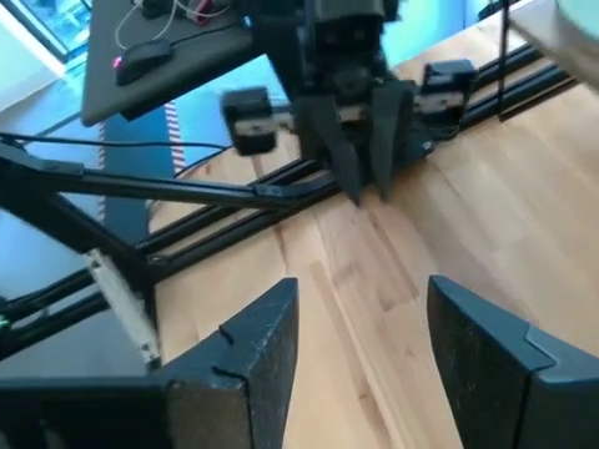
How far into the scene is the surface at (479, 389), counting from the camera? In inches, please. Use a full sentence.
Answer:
The z-distance from the camera to the surface at (479, 389) is 3 inches.
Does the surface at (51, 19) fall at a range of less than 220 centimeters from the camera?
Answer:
nope
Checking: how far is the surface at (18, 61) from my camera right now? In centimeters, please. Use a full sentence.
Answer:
Along the camera's viewing axis, the surface at (18, 61) is 330 centimeters out.
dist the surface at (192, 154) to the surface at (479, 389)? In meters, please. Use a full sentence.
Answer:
The surface at (479, 389) lies at a distance from the surface at (192, 154) of about 0.70 meters.
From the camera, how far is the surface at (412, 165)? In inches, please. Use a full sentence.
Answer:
In camera coordinates, the surface at (412, 165) has a depth of 21 inches.
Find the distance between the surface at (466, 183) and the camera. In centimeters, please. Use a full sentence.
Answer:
The surface at (466, 183) lies at roughly 48 centimeters from the camera.
